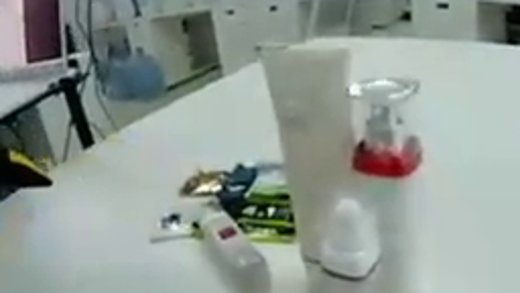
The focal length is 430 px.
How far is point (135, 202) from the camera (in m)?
0.51
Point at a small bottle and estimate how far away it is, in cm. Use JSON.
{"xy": [350, 249], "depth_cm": 22.1}
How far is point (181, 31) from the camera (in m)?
3.72
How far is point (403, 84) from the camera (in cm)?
23.5
